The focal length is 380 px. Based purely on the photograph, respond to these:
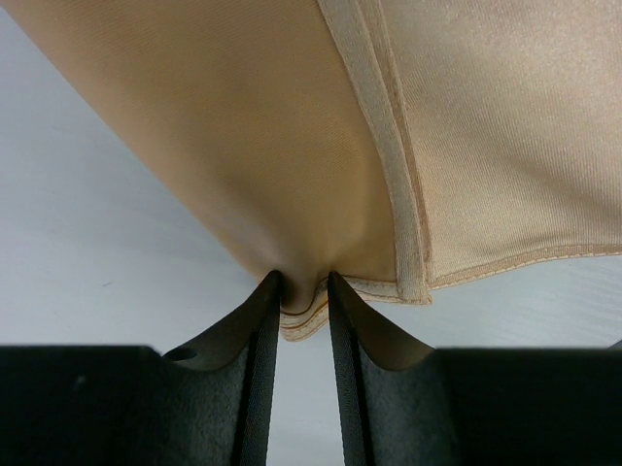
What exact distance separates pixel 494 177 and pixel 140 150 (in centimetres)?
11.0

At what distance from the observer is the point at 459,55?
3.53 inches

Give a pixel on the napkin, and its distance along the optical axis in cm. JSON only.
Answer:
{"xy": [243, 126], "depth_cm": 11.1}

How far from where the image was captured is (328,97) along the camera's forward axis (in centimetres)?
10.2

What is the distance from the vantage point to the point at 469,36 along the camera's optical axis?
0.087m

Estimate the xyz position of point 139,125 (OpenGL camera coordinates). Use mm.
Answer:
(-53, 33, -116)

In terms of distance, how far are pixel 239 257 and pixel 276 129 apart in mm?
58

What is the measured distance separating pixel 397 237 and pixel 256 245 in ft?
0.165

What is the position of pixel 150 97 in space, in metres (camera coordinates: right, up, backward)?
(-0.046, 0.039, -0.107)

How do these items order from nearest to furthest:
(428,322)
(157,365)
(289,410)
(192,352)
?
(157,365)
(192,352)
(428,322)
(289,410)

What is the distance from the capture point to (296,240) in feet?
0.433

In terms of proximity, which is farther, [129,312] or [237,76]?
[129,312]

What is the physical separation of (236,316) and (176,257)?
70 mm

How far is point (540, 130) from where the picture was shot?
3.86 inches

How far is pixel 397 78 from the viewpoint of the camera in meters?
0.095

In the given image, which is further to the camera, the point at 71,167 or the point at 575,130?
the point at 71,167

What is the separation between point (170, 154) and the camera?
0.395 feet

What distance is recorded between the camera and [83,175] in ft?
0.446
